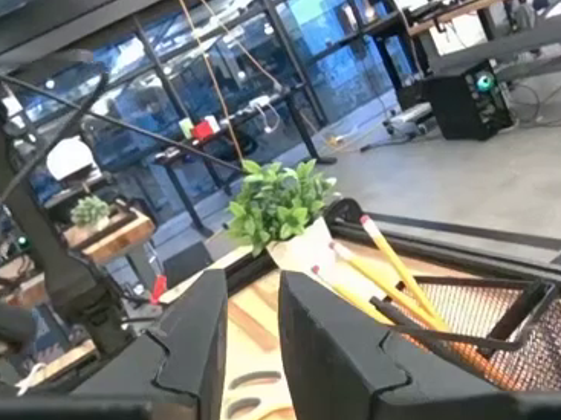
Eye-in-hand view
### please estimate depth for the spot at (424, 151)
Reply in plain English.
Relative to the camera, the spot at (424, 151) sits at a depth of 3779 millimeters.

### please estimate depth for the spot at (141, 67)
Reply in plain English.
Relative to the camera, the spot at (141, 67) sits at a depth of 4444 millimeters.

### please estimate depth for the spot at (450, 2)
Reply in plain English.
Relative to the camera, the spot at (450, 2) sits at a depth of 3654 millimeters.

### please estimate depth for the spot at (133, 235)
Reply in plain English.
Relative to the camera, the spot at (133, 235) sits at a depth of 1660 millimeters.

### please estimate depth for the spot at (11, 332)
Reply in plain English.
Relative to the camera, the spot at (11, 332) sits at a depth of 318 millimeters.

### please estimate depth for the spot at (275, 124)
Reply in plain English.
Relative to the camera, the spot at (275, 124) sits at a depth of 4782 millimeters.

